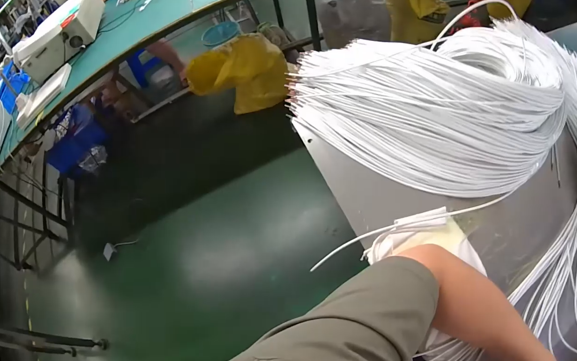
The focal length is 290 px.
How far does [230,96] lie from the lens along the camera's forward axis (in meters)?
1.644

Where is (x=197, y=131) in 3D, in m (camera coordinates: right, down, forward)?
(-0.574, -0.297, 1.716)

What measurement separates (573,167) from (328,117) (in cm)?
54.0

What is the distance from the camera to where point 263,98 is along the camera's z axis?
1452 millimetres

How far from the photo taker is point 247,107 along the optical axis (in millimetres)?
1530

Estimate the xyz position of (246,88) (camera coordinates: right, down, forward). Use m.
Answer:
(-0.236, -0.485, 1.471)

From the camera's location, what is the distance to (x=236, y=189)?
1.387 meters

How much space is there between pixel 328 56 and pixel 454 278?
41.5cm

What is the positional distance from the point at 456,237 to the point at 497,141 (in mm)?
150

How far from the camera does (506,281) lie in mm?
308

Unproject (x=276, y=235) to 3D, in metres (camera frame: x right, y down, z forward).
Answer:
(-0.053, 0.229, 1.191)

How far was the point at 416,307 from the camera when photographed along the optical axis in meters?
0.211

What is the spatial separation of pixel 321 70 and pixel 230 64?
744 mm

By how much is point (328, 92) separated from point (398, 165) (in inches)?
6.59

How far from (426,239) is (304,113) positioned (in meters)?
0.280

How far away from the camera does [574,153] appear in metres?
0.388

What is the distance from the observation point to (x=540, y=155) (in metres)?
0.325

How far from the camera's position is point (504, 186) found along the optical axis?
13.67 inches
